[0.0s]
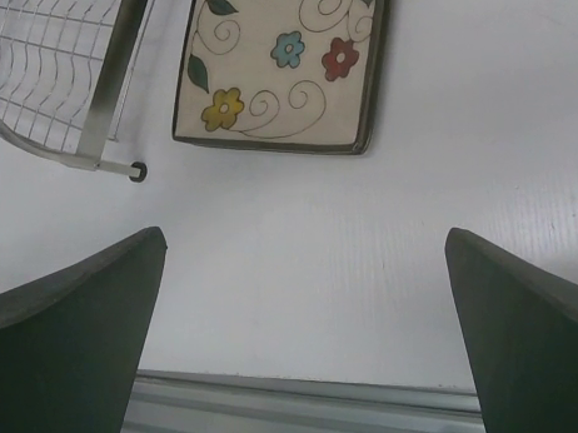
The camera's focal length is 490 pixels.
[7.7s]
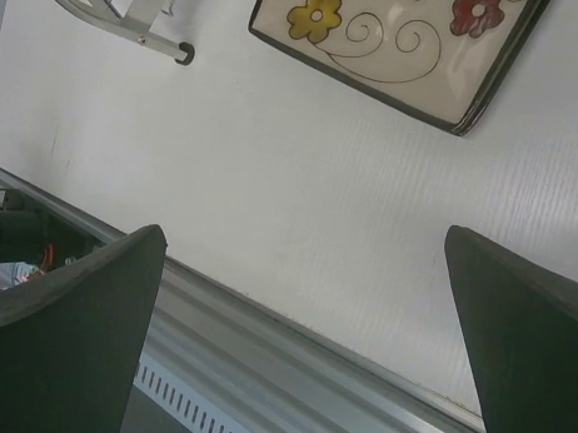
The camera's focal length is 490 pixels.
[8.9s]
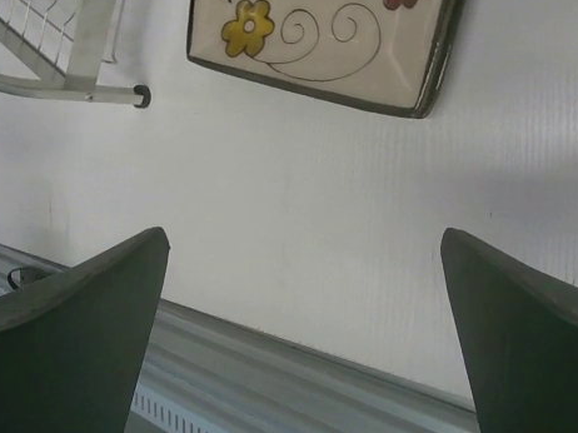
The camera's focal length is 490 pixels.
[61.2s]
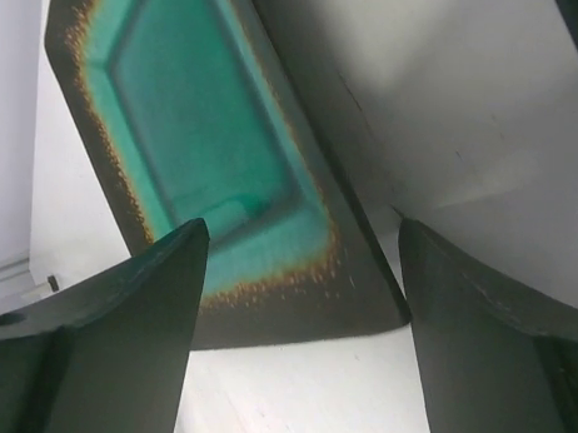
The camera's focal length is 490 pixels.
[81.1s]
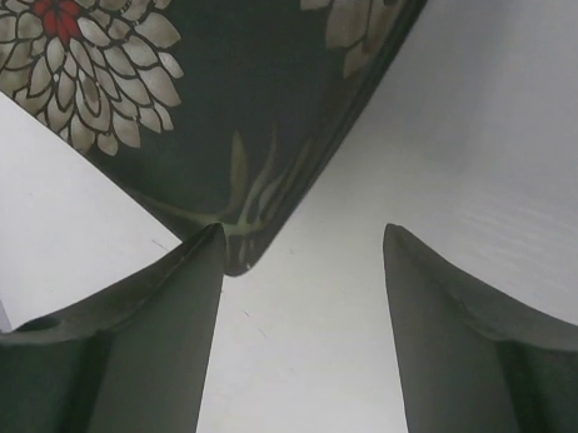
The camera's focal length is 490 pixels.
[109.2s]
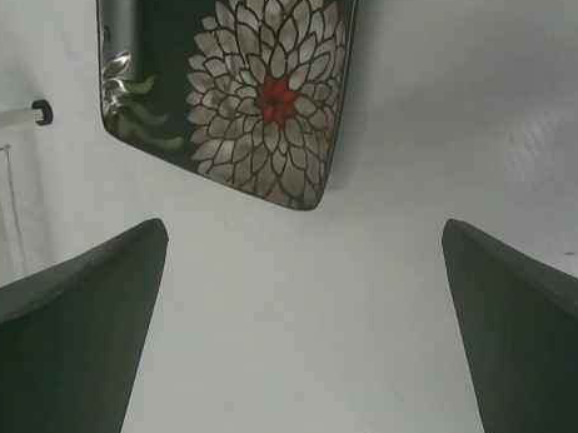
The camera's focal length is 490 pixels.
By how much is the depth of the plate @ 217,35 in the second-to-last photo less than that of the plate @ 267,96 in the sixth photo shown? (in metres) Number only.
0.110

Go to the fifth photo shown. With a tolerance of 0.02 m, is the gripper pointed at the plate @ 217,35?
No

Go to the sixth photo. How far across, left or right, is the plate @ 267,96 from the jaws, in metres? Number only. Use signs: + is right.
-0.021

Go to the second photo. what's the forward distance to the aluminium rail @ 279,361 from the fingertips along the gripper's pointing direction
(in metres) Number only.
0.062

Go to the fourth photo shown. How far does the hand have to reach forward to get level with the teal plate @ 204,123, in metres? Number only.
0.071

